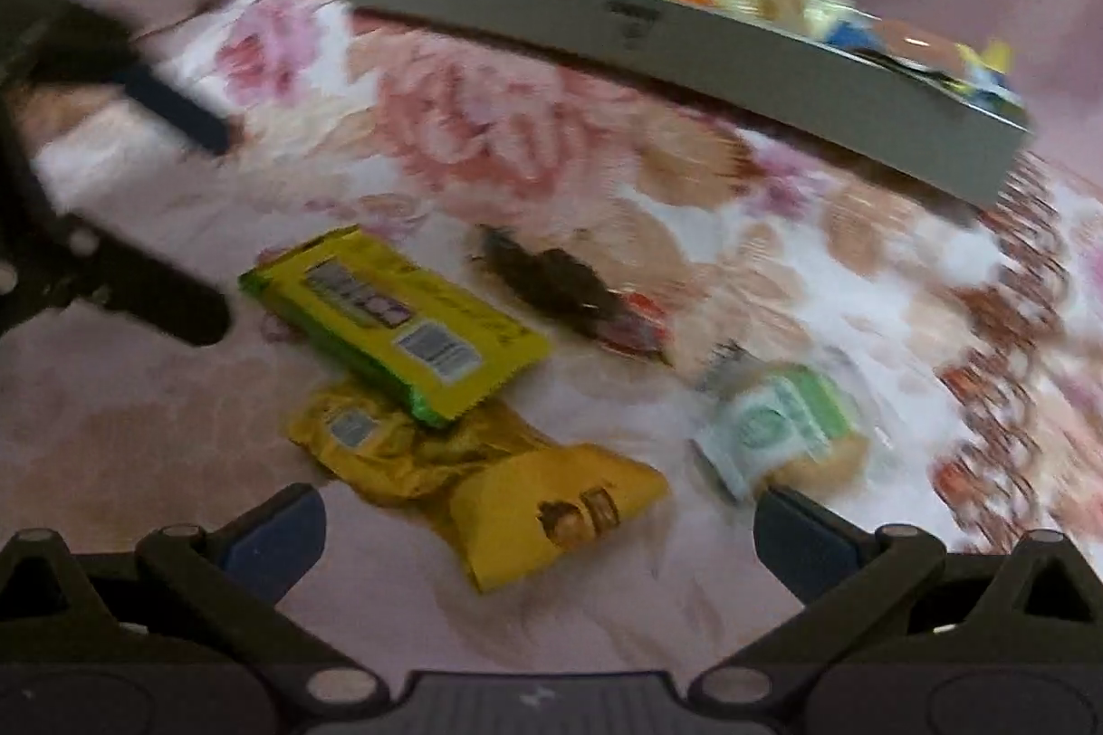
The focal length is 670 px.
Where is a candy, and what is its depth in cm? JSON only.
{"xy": [562, 281], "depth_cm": 24.8}
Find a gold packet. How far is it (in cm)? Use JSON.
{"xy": [481, 480], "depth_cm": 17.2}
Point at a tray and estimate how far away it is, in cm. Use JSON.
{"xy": [716, 63], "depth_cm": 24.4}
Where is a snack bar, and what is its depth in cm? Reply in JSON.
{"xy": [399, 326], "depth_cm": 21.8}
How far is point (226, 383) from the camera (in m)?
0.209
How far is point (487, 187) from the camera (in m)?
0.299
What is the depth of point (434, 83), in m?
0.317
